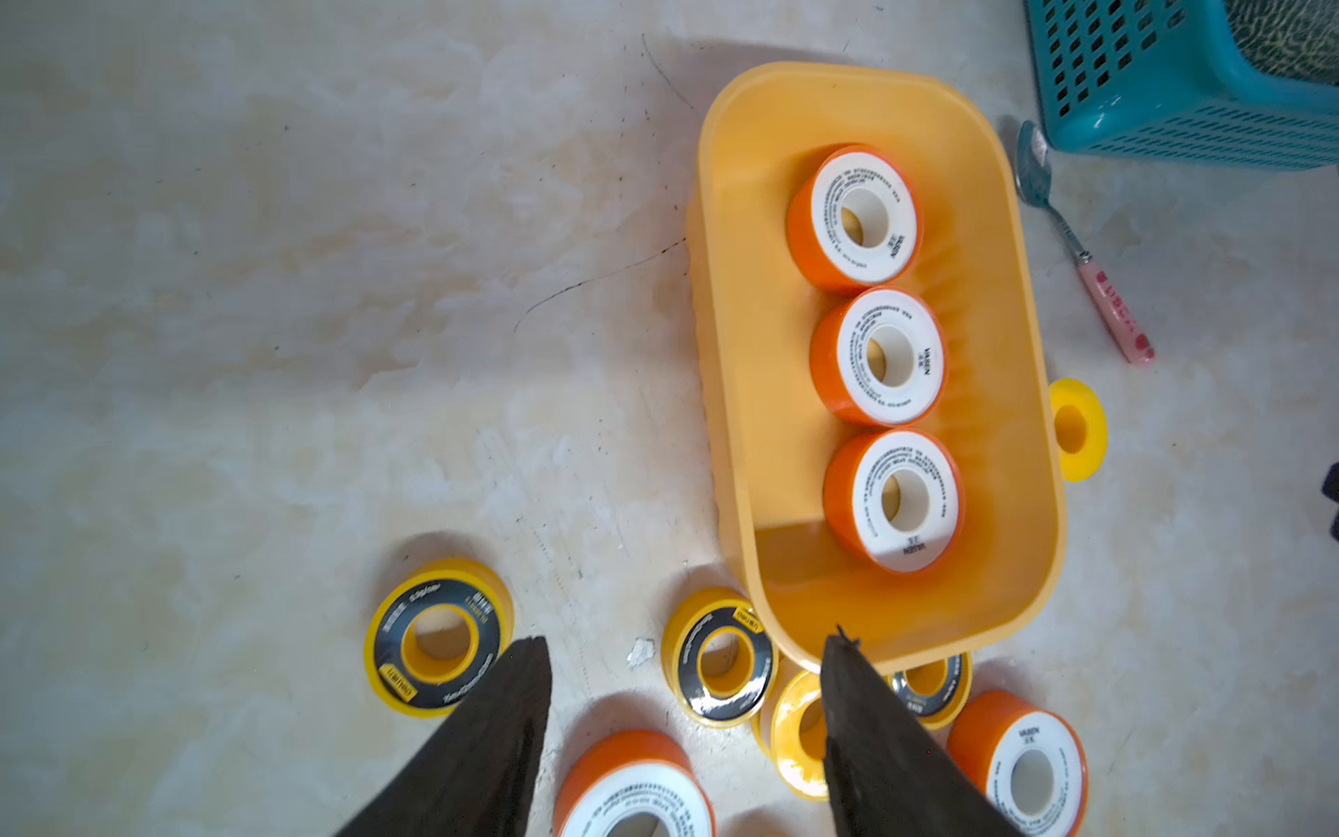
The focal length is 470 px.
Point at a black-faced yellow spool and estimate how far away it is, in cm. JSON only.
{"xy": [718, 652], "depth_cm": 23.1}
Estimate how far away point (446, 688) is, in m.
0.187
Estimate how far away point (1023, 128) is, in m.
0.309
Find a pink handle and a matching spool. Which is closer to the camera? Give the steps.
Pink handle: at (1132, 341), depth ≈ 31.5 cm
Matching spool: at (420, 678), depth ≈ 18.5 cm
Compare the depths: 18.5 < 31.5
Answer: matching spool
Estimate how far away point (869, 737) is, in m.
0.071
